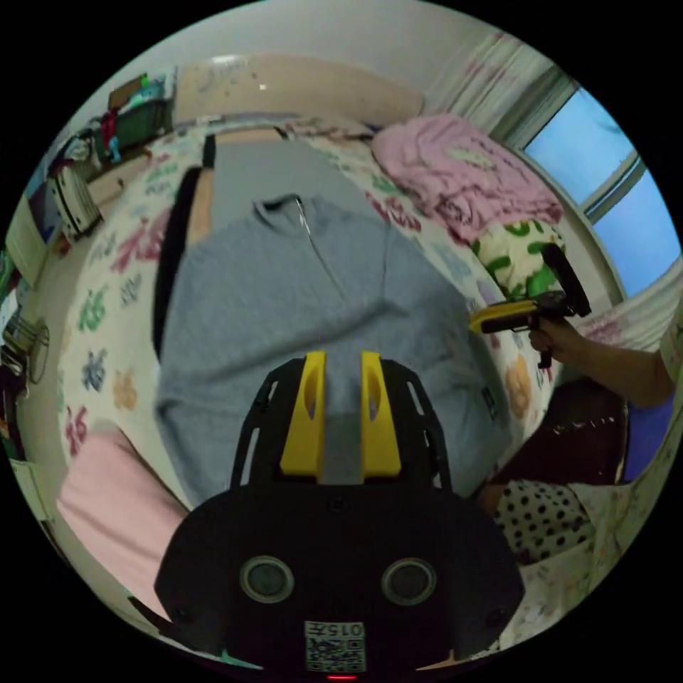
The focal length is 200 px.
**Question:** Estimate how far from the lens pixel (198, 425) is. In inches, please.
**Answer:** About 9.8 in from the camera.

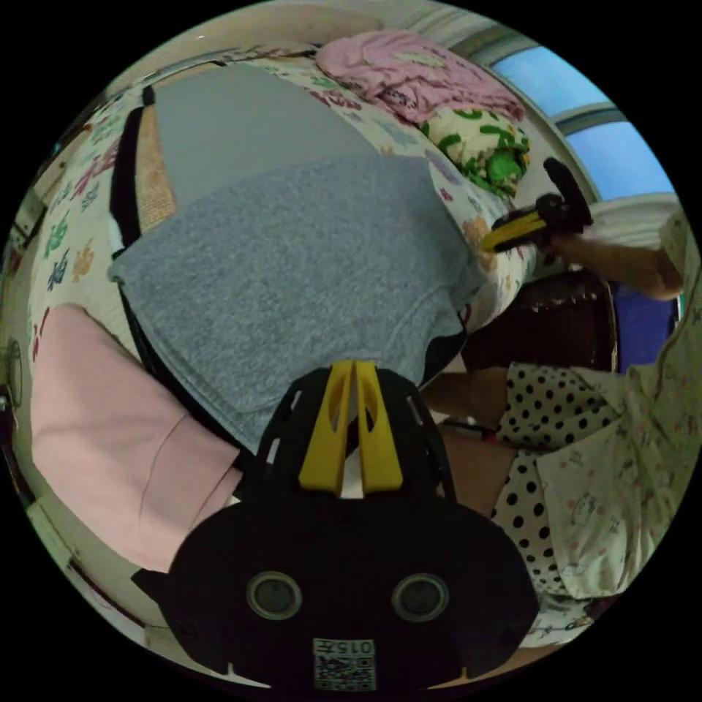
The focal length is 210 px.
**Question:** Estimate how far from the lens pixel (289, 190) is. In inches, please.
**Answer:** About 11.6 in from the camera.

